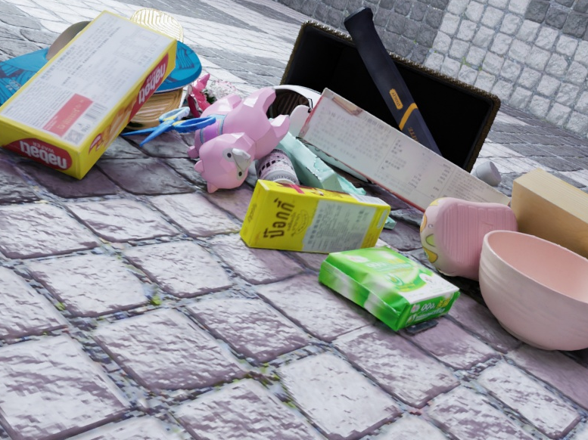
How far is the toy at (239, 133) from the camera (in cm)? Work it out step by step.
Edge pixels: (194, 167), (289, 118)
Physical span ≈ 12.3 cm
Span in pixels = sqrt((289 - 194)^2 + (167 - 118)^2) = 107 px
Focal length ≈ 690 px
Depth = focal length * physical span / span in pixels = 690 * 12.3 / 107 = 79.3 cm
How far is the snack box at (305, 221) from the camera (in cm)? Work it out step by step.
Edge pixels: (246, 212), (380, 233)
Physical span ≈ 13.4 cm
Span in pixels = sqrt((380 - 246)^2 + (233 - 212)^2) = 136 px
Depth = focal length * physical span / span in pixels = 690 * 13.4 / 136 = 68.0 cm
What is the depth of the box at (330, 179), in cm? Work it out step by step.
Edge pixels: (279, 142), (388, 229)
Physical span ≈ 17.5 cm
Span in pixels = sqrt((388 - 279)^2 + (229 - 142)^2) = 139 px
Depth = focal length * physical span / span in pixels = 690 * 17.5 / 139 = 86.9 cm
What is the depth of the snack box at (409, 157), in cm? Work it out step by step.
Edge pixels: (321, 94), (507, 205)
Physical span ≈ 27.7 cm
Span in pixels = sqrt((507 - 321)^2 + (205 - 94)^2) = 217 px
Depth = focal length * physical span / span in pixels = 690 * 27.7 / 217 = 88.1 cm
